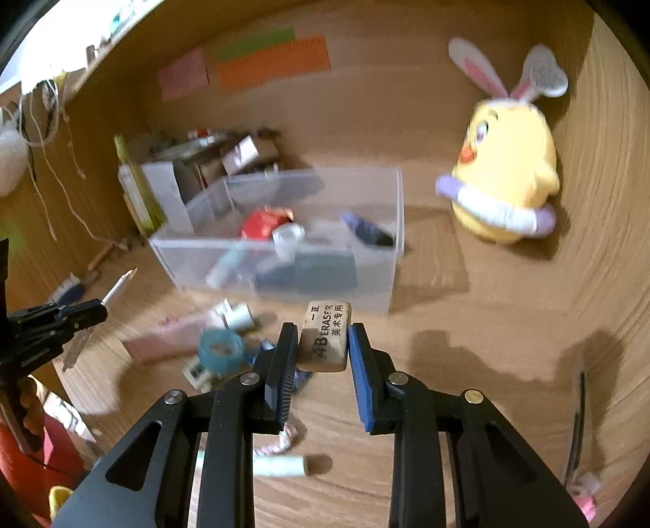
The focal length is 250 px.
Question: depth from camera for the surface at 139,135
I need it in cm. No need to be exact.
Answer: Around 42 cm.

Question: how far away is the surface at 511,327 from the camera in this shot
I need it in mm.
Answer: Around 175 mm.

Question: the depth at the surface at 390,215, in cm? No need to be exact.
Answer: Around 31 cm.

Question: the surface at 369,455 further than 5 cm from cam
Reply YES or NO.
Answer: YES.

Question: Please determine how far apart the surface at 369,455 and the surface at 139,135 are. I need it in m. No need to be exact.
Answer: Around 0.71 m.

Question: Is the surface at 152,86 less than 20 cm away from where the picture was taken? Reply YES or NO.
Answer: NO.

